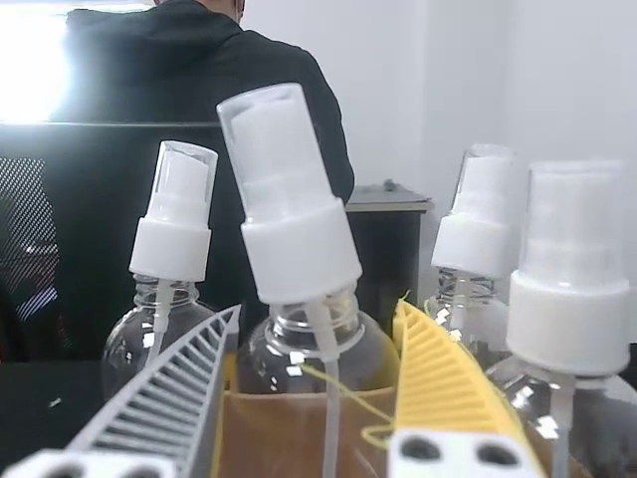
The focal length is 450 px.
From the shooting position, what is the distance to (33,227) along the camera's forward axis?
1.717 ft

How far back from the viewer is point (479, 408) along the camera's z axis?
85mm

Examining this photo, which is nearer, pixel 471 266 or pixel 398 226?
pixel 471 266

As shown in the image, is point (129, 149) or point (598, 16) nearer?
point (129, 149)

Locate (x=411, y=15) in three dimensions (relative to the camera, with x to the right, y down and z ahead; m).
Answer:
(0.347, -0.719, 1.504)

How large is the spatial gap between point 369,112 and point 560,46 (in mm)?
598

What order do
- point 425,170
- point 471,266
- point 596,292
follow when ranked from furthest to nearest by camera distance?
point 425,170
point 471,266
point 596,292

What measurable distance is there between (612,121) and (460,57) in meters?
0.580

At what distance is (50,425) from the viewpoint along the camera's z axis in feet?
0.876

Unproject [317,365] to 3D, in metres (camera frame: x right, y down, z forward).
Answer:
(0.002, 0.031, 0.106)

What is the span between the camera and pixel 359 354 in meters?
0.109

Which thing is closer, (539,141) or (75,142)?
(75,142)

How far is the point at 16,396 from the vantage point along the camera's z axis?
0.296 meters

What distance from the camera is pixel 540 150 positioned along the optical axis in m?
1.216

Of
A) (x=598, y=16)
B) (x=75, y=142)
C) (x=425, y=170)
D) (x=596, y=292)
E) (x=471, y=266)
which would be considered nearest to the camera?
(x=596, y=292)

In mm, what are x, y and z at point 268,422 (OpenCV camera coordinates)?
(-9, 45, 107)

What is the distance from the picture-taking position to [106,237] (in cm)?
49.6

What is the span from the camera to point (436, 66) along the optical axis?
1475 mm

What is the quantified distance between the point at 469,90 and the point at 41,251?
4.256 feet

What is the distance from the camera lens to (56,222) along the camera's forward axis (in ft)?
1.626

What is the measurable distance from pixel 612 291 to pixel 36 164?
0.553 meters

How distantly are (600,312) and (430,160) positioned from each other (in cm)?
146.9
